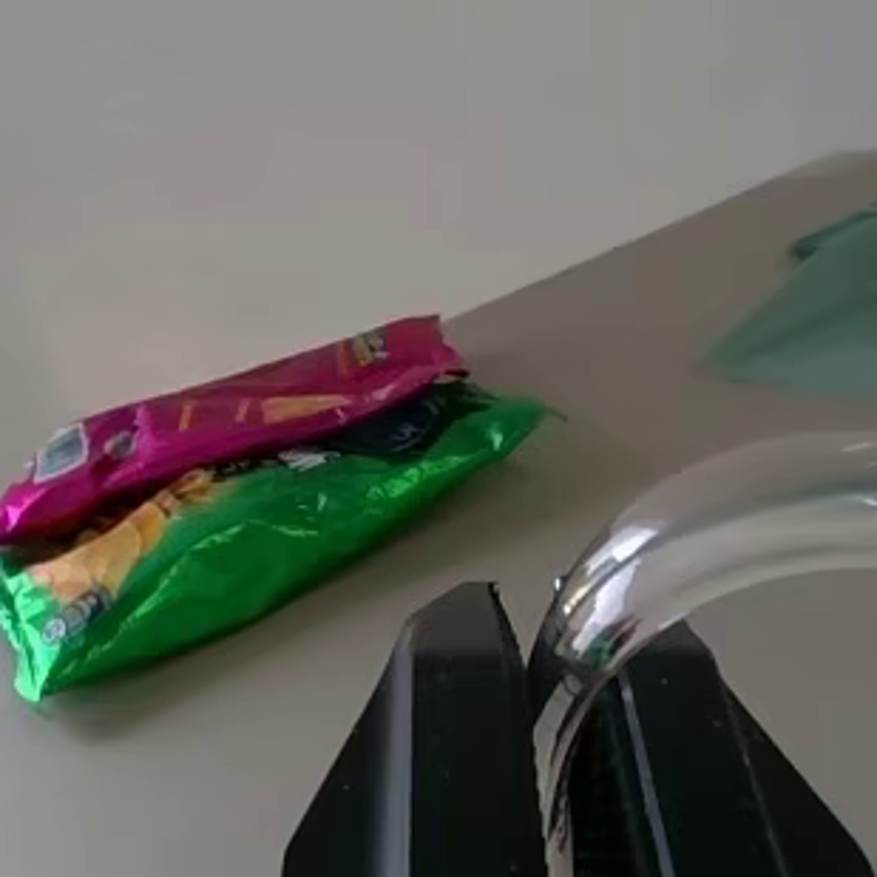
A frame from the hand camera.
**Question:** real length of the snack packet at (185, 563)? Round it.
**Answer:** 20 cm

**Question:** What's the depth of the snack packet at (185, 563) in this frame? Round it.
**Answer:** 36 cm

